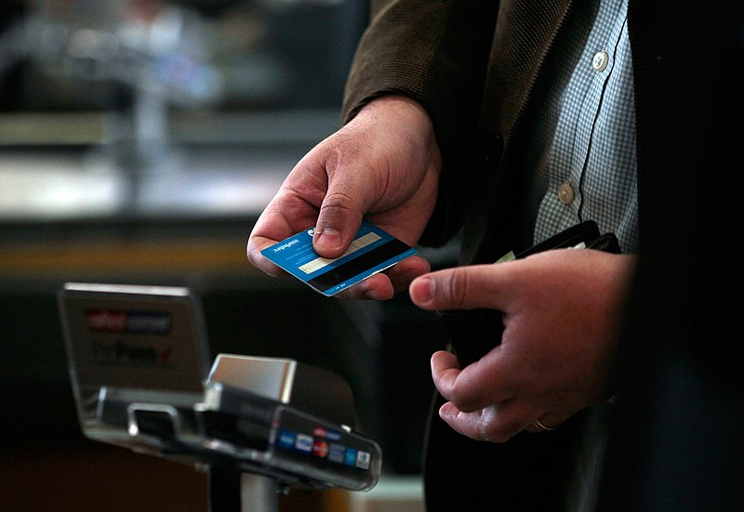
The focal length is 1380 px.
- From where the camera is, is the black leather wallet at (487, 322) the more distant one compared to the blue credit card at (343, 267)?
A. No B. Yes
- A
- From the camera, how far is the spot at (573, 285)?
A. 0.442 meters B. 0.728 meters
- B
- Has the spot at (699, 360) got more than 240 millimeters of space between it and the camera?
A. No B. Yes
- B
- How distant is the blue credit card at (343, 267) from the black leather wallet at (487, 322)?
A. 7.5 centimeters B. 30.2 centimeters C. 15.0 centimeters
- C
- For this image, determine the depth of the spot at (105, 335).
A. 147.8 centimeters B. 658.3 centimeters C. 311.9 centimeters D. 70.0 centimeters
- D
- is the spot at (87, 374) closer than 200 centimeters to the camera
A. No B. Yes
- B
